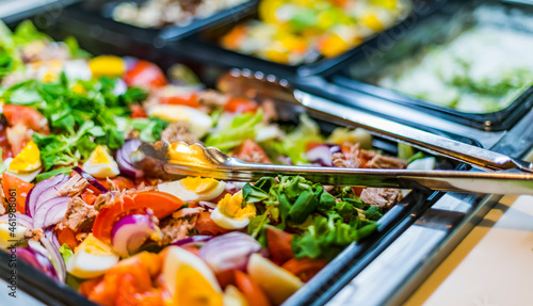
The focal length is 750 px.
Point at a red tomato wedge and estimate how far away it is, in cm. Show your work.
Pixel: (133, 206)
Opposite edges: (93, 225), (175, 196)
Size in pixels = √((175 - 93)² + (225 - 196)²) = 87 px
Physical size ≈ 6.4 cm
Depth = focal length · physical size / size in pixels = 750 · 6.4 / 87 = 55.2 cm
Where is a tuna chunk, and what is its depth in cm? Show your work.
Pixel: (79, 214)
Opposite edges: (69, 227), (87, 204)
Size in pixels = √((87 - 69)² + (227 - 204)²) = 29 px
Physical size ≈ 2.2 cm
Depth = focal length · physical size / size in pixels = 750 · 2.2 / 29 = 56.9 cm
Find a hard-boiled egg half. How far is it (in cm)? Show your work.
Pixel: (194, 189)
Opposite edges: (158, 188), (225, 188)
Size in pixels = 225 - 158 = 67 px
Physical size ≈ 5.2 cm
Depth = focal length · physical size / size in pixels = 750 · 5.2 / 67 = 58.2 cm
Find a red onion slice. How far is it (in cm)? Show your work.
Pixel: (229, 251)
Opposite edges: (200, 257), (260, 244)
Size in pixels = √((260 - 200)² + (257 - 244)²) = 61 px
Physical size ≈ 4.2 cm
Depth = focal length · physical size / size in pixels = 750 · 4.2 / 61 = 51.6 cm
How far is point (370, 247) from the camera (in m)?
0.53
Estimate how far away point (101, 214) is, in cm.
54.5
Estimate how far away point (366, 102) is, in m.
0.71
